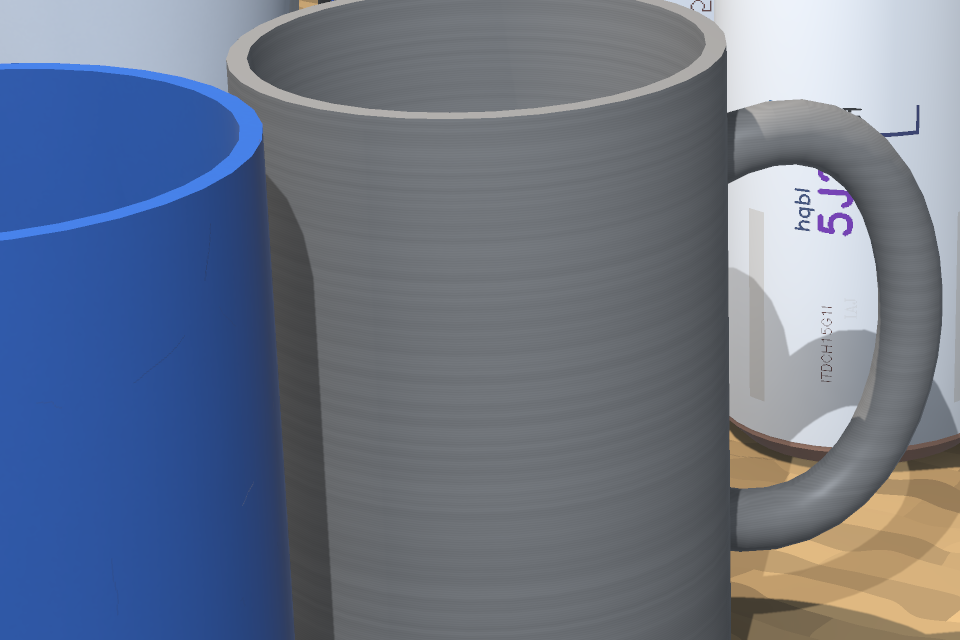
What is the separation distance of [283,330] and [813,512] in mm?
96

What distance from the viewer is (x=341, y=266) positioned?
16.85 inches

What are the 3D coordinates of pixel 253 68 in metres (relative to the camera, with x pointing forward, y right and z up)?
(0.454, -0.034, 0.037)

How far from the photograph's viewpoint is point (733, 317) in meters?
0.570

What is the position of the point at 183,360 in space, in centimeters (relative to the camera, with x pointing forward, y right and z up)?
(37.8, -3.7, -0.5)

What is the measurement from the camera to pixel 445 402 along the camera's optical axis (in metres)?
0.429

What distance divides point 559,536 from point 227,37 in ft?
0.674

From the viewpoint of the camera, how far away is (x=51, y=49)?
601 millimetres

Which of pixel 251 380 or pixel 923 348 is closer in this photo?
pixel 251 380

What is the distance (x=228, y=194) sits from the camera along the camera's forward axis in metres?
0.381

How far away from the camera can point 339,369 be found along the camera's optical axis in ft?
1.424

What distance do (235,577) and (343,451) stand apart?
47 mm

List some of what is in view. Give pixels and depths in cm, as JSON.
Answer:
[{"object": "mug", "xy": [541, 315], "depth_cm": 42.5}]

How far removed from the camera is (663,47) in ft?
1.532

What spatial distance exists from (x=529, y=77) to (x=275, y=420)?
3.97 inches

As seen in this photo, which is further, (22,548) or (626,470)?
(626,470)

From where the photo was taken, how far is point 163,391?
1.237ft

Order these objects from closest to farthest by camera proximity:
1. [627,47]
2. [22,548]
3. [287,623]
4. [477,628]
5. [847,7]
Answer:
[22,548] → [287,623] → [477,628] → [627,47] → [847,7]
